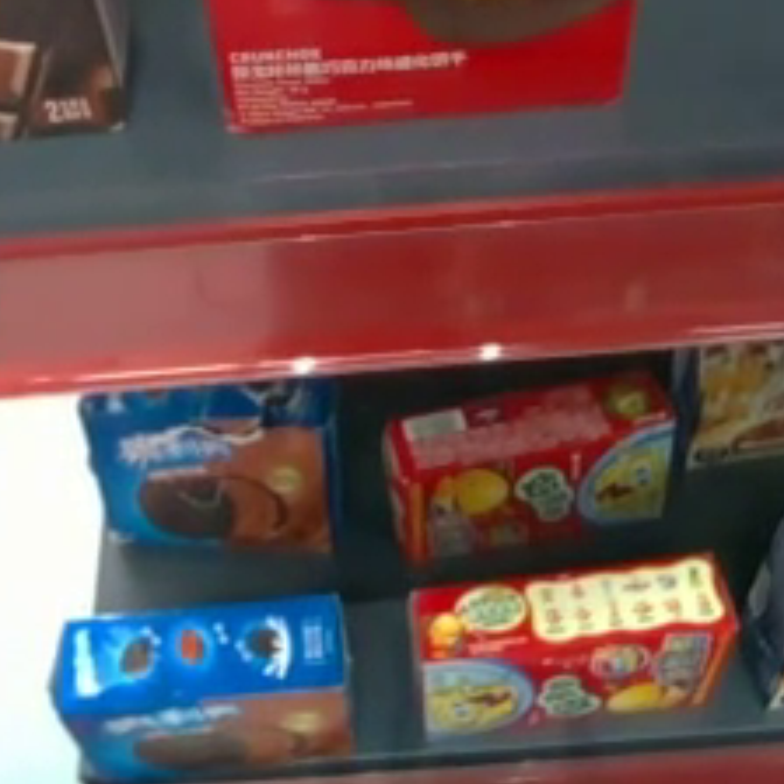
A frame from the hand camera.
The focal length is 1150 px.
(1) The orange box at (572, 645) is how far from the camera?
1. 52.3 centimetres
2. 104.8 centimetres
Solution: 1
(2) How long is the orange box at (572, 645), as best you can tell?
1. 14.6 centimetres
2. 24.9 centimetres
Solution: 1
